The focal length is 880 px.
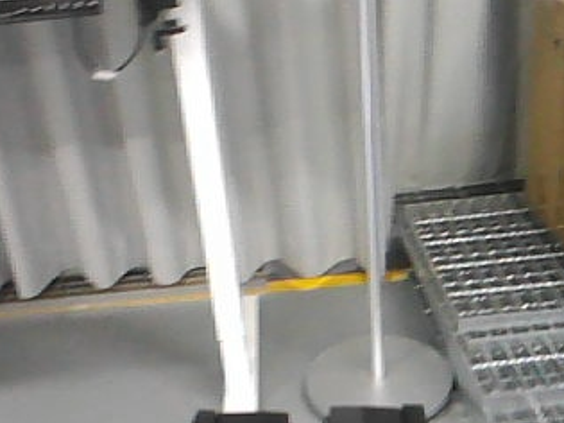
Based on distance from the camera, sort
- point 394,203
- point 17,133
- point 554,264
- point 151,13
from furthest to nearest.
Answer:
point 394,203
point 17,133
point 554,264
point 151,13

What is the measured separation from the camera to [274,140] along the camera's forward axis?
6.254ft

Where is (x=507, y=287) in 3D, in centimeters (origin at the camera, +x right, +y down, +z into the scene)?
(38.8, 13.1, 150.8)

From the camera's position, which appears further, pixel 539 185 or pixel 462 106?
pixel 462 106

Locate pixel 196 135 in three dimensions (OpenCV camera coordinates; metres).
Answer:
(-0.133, -0.118, 1.379)

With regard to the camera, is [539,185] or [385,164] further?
[385,164]

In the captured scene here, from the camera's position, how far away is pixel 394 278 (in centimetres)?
197.8

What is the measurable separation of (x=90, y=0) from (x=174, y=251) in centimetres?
100.2

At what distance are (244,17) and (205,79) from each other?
1.624 ft

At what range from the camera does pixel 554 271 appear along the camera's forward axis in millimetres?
1555

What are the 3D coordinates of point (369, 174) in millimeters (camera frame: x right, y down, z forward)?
(143, -60, 1436)

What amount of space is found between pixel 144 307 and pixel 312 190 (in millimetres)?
458

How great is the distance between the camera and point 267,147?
1928 mm

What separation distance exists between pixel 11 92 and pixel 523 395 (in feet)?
3.838

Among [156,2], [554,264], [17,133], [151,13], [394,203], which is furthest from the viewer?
[394,203]

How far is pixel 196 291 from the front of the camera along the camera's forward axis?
198.6 cm

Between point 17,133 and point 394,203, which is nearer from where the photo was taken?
point 17,133

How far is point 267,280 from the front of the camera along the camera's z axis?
203.3cm

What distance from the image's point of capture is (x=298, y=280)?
2.028 metres

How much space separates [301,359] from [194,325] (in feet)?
0.893

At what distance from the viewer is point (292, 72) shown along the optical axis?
5.992 ft

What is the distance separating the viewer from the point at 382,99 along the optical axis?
1.869 meters

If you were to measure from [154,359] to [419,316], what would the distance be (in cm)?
55.4
